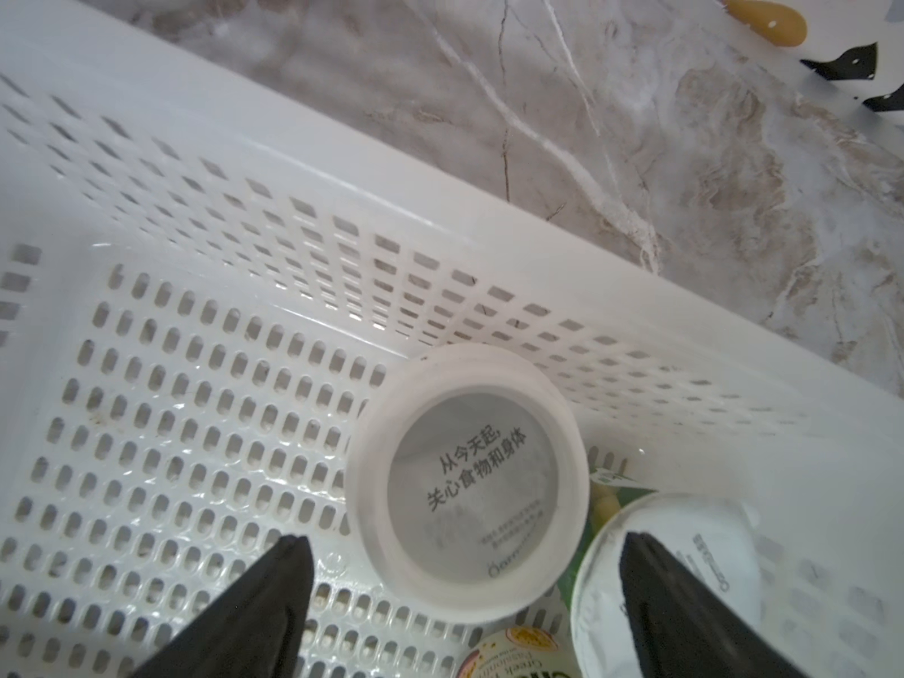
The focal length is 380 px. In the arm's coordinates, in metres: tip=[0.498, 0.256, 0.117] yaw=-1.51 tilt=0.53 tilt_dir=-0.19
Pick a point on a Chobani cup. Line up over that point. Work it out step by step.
Chobani cup: at (516, 653)
Spot straight below the gripper: (444, 460)
Error right in the picture: about 0.031 m
Error up in the picture: about -0.075 m
Picture right, in the arm's axes = (cos(yaw), sin(yaw)) = (cos(-1.51), sin(-1.51)) = (0.061, -0.998)
Picture up, in the arm's axes = (-sin(yaw), cos(yaw)) = (0.998, 0.061)
Move = error right * picture right + error up * picture up = 0.031 * (0.061, -0.998) + (-0.075) * (0.998, 0.061) = (-0.073, -0.036) m
Target = tip + move = (0.498, 0.256) + (-0.073, -0.036) = (0.425, 0.220) m
Length of the move = sqrt((-0.073)^2 + (-0.036)^2) = 0.081 m
Already lined up (within 0.02 m)? 0.081 >= 0.02, so no
